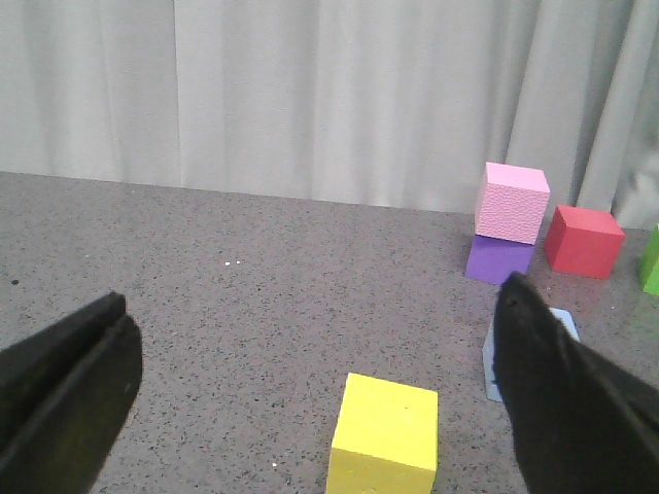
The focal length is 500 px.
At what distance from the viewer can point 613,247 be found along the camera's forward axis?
22.39 inches

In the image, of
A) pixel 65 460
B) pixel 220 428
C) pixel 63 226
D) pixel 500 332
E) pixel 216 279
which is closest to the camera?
pixel 65 460

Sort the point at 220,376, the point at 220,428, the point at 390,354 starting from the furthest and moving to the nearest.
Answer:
the point at 390,354 > the point at 220,376 > the point at 220,428

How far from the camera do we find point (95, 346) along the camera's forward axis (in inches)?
3.16

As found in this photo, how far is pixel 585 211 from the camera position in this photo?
0.61 m

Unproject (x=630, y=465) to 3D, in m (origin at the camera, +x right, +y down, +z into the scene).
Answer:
(0.038, 0.031, 0.064)

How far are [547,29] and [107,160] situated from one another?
23.19 inches

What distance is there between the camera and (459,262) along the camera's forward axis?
23.45 inches

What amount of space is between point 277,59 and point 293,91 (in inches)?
1.73

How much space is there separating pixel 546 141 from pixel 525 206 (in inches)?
7.61

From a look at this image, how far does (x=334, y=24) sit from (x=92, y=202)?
379 millimetres

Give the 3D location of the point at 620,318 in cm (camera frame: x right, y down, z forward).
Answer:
(29.9, 9.7, 52.5)

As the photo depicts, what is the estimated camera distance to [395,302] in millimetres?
518

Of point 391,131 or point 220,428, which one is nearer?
point 220,428

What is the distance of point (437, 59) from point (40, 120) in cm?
52.9

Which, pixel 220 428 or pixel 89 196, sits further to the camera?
pixel 89 196

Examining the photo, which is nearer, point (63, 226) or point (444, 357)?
point (444, 357)

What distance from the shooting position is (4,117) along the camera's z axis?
2.243 ft

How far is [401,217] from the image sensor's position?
0.69m

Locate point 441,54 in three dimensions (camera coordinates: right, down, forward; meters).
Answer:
(0.137, -0.210, 0.625)

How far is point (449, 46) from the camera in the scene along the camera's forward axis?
0.62 metres

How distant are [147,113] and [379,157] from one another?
1.030 ft

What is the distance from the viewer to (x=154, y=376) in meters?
0.40
